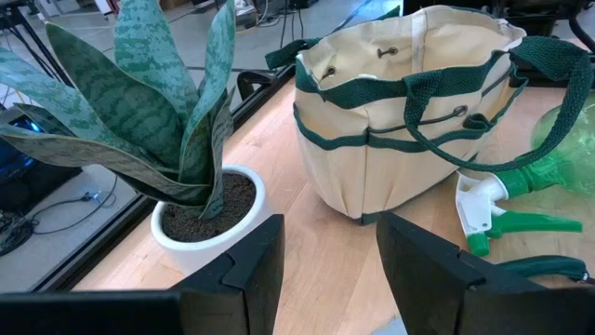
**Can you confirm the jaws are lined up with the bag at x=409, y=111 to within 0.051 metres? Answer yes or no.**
No

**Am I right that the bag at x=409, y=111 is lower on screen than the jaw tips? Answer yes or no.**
No

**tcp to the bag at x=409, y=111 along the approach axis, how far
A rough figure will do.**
0.10 metres

